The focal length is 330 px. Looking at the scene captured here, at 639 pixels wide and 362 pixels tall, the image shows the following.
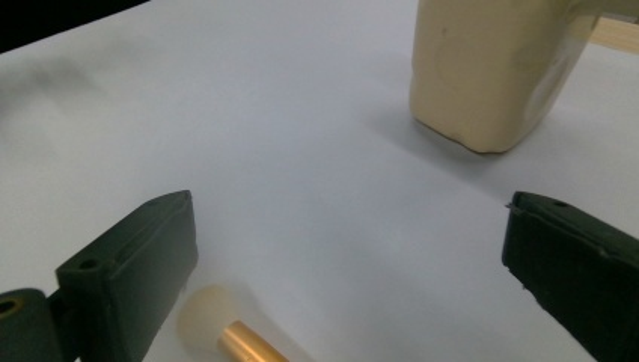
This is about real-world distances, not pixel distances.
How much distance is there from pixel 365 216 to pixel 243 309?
90 millimetres

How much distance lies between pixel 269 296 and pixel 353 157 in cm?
11.3

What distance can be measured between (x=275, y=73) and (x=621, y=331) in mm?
314

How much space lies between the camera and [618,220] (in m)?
0.185

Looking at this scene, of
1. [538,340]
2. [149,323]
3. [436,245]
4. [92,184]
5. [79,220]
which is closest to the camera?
[149,323]

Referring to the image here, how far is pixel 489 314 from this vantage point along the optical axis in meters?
0.162

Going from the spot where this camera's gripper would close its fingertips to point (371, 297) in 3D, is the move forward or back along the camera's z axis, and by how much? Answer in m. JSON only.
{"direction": "forward", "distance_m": 0.062}

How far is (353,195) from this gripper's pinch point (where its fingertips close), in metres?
0.107

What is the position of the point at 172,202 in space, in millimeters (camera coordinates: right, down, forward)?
(-37, 6, 82)

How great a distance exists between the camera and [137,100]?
32.5 centimetres

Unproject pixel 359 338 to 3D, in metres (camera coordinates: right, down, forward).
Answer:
(0.020, 0.079, 0.163)

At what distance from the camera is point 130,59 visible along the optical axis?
384mm

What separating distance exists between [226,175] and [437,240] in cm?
15.3

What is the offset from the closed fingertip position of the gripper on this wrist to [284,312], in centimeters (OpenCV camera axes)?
(-2.7, 6.5, 6.3)

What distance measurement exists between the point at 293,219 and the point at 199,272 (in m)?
0.065

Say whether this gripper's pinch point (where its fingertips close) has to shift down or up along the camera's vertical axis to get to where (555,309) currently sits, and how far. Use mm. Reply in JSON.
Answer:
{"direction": "down", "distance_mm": 23}

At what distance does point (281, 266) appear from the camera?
192 mm

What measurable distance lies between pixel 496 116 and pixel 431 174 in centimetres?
5.3

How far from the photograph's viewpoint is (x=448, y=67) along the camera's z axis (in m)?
0.197

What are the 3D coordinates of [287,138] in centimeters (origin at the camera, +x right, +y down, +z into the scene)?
(-2.5, -3.4, 26.3)

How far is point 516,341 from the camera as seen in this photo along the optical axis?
0.153 m

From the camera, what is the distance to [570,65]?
7.68 inches

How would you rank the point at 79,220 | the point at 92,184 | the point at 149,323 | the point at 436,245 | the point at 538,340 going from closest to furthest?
the point at 149,323
the point at 538,340
the point at 436,245
the point at 79,220
the point at 92,184

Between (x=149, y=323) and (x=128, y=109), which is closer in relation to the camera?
(x=149, y=323)

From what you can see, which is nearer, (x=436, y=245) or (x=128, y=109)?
(x=436, y=245)

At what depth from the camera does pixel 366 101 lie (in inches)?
11.04

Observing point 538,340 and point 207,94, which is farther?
point 207,94
